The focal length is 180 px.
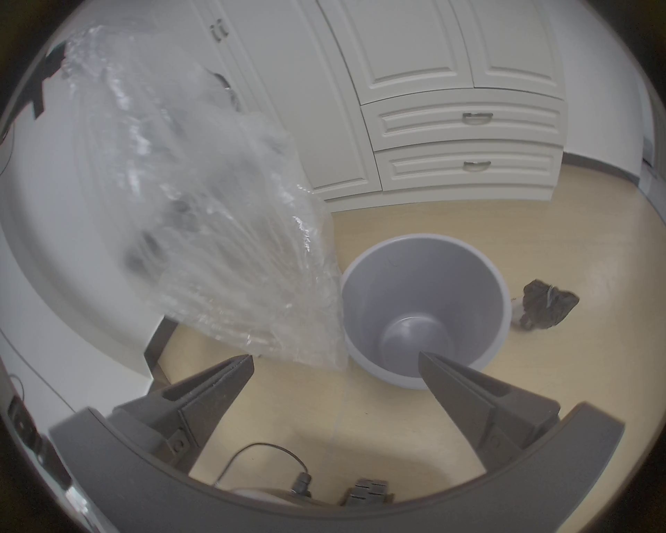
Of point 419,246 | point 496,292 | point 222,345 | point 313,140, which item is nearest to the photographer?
point 496,292

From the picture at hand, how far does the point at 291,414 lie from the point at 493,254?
720mm

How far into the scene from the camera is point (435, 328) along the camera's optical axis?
374 millimetres

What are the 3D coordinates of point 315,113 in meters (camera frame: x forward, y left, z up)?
(0.566, 0.070, 0.591)

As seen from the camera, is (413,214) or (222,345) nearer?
(222,345)

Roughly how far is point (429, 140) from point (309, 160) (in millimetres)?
505

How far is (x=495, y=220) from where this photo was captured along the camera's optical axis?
0.517 m

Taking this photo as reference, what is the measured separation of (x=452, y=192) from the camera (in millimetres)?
647

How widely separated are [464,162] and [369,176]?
1.280 ft

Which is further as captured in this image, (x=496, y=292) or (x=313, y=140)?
(x=313, y=140)

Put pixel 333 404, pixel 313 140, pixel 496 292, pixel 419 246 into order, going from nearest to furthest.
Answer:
pixel 496 292 → pixel 419 246 → pixel 333 404 → pixel 313 140

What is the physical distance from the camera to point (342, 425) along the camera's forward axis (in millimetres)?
311

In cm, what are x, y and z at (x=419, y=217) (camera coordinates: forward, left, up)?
(67.8, -34.8, 20.1)

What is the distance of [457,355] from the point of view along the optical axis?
27.1cm

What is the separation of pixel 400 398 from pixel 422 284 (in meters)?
0.243

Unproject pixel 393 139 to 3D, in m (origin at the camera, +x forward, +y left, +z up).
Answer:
(0.563, -0.220, 0.470)

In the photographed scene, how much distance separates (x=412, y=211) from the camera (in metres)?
0.721

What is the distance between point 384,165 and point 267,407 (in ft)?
2.997

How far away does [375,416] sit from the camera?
0.306m

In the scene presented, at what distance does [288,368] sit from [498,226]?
32.74 inches

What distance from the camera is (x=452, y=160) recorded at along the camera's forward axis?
544 mm

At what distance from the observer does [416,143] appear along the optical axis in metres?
0.543

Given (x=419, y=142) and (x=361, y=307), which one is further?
(x=419, y=142)
